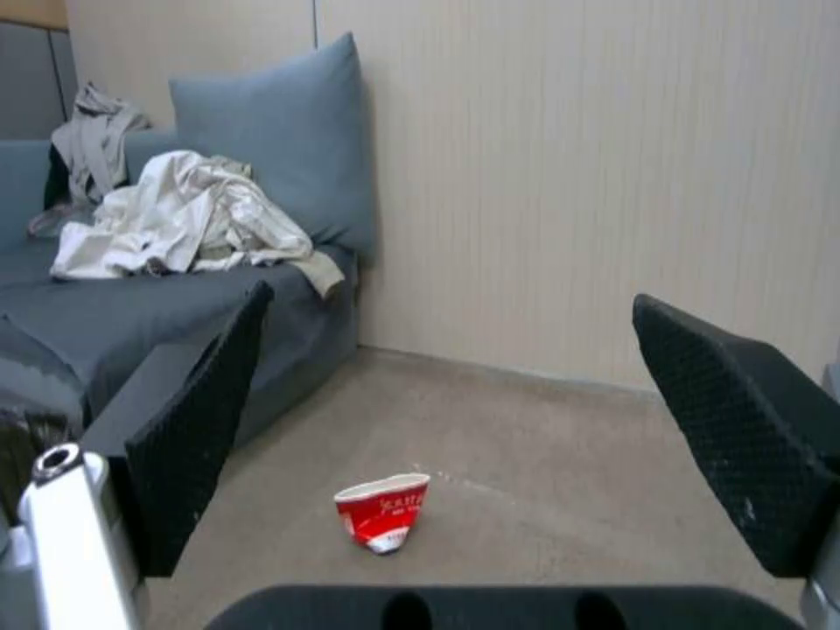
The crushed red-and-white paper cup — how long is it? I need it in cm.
13.0 centimeters

